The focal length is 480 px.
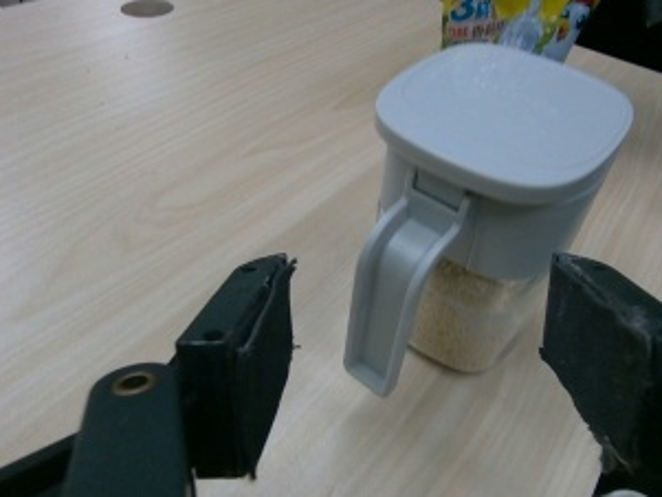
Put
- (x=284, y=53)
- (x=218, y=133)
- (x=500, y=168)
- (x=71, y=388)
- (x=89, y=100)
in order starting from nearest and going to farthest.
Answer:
(x=500, y=168) < (x=71, y=388) < (x=218, y=133) < (x=89, y=100) < (x=284, y=53)

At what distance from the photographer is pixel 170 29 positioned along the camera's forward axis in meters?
0.466

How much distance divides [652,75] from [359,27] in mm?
299

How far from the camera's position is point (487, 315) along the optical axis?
0.181 m

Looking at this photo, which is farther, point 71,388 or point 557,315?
point 71,388

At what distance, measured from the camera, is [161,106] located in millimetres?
368

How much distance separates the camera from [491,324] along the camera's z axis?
184 mm

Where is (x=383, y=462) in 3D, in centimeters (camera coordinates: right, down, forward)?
(2.1, 8.5, 18.7)

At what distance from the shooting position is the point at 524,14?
29.3 cm

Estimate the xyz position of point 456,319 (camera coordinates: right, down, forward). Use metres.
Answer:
(0.051, 0.029, 0.188)

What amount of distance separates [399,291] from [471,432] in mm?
84

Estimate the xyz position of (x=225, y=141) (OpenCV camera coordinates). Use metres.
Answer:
(-0.071, -0.073, 0.337)

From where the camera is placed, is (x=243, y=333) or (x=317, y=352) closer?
(x=243, y=333)

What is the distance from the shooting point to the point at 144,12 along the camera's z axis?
49.4 cm

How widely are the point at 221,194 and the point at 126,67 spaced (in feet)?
0.620

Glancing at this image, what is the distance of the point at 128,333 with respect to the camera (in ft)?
0.750

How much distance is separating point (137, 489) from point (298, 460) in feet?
0.486

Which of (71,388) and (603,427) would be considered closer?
(603,427)

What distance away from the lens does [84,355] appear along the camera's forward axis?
220 millimetres

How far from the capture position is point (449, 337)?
19.7cm

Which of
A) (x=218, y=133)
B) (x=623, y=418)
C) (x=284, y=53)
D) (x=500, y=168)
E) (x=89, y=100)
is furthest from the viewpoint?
(x=284, y=53)

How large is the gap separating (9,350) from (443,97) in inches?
8.26

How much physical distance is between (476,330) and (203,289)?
0.446 ft
